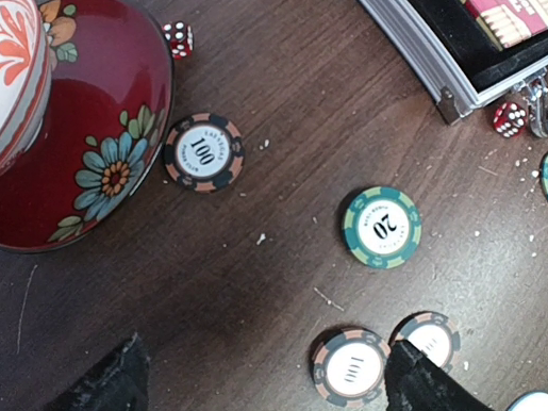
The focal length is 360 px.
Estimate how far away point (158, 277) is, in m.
0.165
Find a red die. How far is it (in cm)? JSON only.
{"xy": [510, 122], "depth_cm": 17.2}
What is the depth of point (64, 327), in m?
0.157
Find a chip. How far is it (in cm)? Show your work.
Position in the image: (204, 147)
Endpoints: (204, 113), (204, 192)
Span in pixels = 192 - 113 = 79 px
Actual span: about 4.1 cm
Depth = focal length * actual span / span in pixels = 360 * 4.1 / 79 = 18.7 cm
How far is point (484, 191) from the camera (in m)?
0.175
